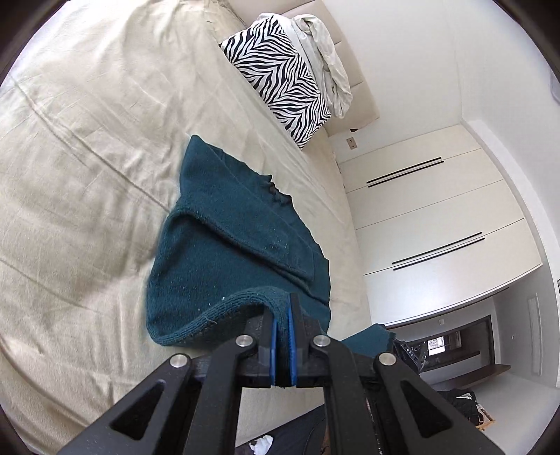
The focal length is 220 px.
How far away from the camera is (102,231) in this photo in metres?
0.154

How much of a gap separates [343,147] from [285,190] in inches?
86.95

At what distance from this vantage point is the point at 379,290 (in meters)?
1.835

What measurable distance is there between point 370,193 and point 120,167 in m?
2.423

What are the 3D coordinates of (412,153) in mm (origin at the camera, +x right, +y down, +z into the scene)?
(1584, -1069, 2075)

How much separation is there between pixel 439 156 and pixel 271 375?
2.781 meters

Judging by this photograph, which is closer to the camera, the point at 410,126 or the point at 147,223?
the point at 147,223

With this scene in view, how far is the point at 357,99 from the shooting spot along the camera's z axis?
1.669 meters

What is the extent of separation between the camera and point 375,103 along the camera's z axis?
1.766 m

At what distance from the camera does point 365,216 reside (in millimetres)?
2186

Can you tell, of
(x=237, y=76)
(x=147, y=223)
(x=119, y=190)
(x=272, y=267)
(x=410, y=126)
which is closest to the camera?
(x=119, y=190)

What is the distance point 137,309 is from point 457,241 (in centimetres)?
224.7

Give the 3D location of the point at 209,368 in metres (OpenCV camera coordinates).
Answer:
(-0.024, 0.043, 0.061)

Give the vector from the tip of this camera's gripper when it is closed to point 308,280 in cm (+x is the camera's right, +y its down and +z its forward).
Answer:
(6.5, 5.5, 36.4)

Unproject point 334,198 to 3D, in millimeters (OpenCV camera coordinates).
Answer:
(296, -238, 1133)

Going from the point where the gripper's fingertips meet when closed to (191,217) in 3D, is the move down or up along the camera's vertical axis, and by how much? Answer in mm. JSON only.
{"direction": "up", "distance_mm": 67}

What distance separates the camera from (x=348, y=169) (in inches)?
99.04

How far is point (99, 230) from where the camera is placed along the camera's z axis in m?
0.151

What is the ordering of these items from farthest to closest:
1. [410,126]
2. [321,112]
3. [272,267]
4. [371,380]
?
[410,126]
[321,112]
[272,267]
[371,380]

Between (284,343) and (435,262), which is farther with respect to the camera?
(435,262)

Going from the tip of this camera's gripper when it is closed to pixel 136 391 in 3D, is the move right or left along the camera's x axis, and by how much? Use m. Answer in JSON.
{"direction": "left", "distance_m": 0.047}

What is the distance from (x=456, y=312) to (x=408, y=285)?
6.468 feet

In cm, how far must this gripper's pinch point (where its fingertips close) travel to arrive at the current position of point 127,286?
15.4

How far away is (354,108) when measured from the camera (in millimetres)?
1765

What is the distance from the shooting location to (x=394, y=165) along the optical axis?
2.164m

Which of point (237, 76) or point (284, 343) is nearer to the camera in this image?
point (284, 343)

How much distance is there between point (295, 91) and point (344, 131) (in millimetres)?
1712
